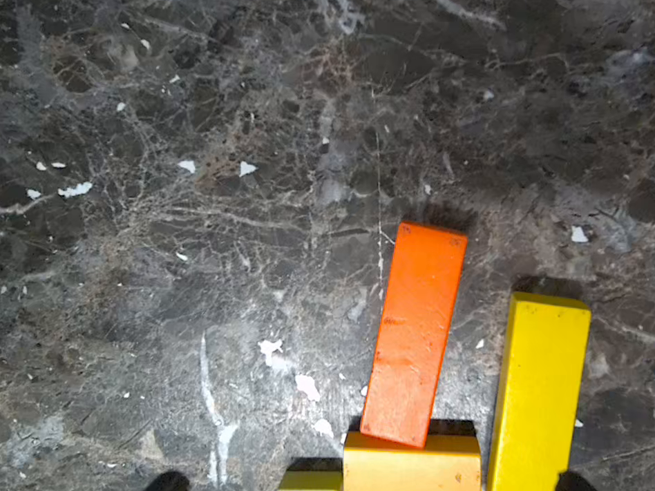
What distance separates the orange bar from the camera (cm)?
19.8 centimetres
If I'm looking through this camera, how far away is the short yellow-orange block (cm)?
20.3 centimetres
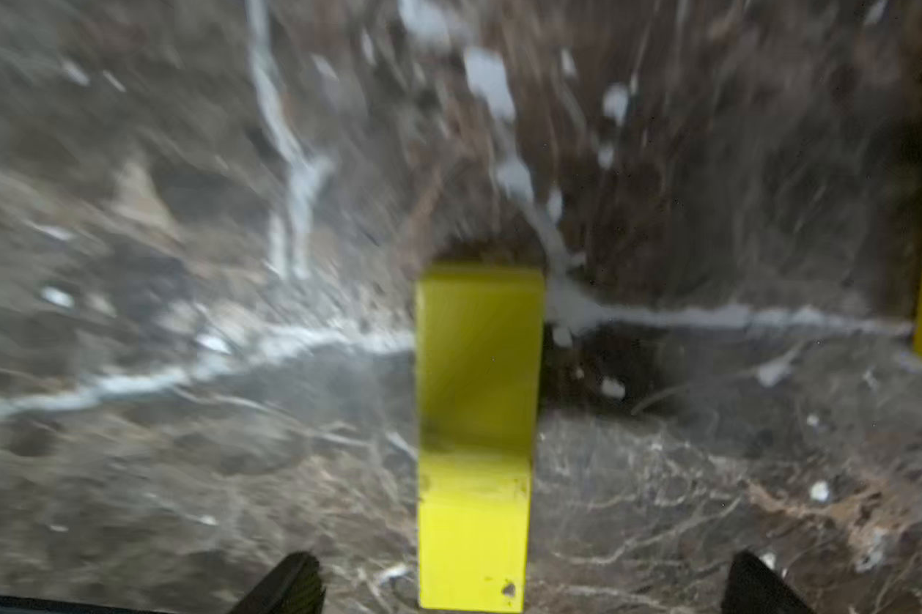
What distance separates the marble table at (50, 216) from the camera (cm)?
11.9 centimetres
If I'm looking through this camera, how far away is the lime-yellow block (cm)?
11.9 centimetres
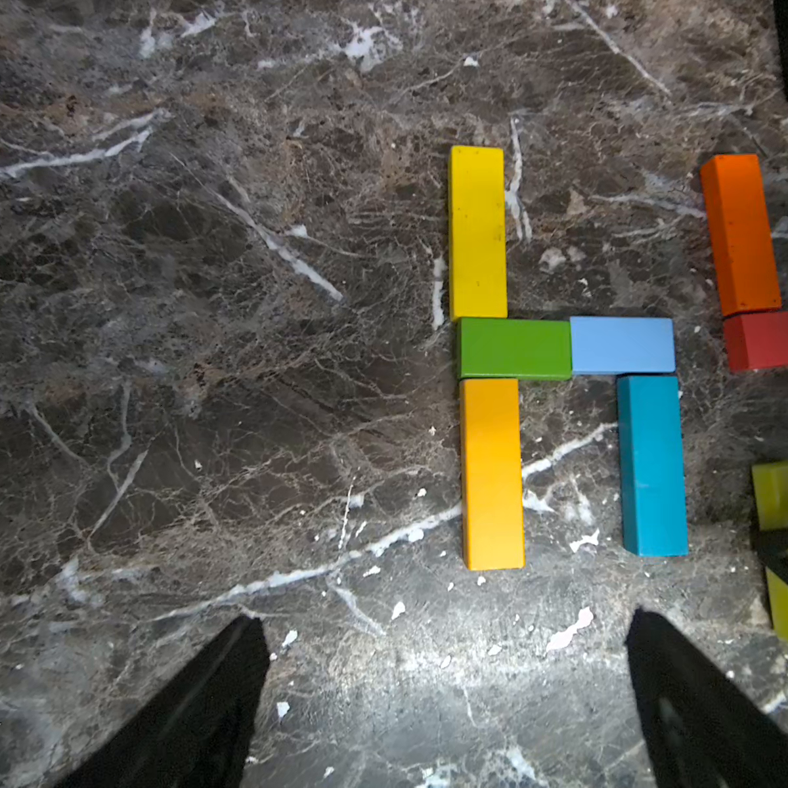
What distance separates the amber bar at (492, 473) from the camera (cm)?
22.7 centimetres
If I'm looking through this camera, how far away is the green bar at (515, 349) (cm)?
23.5 centimetres
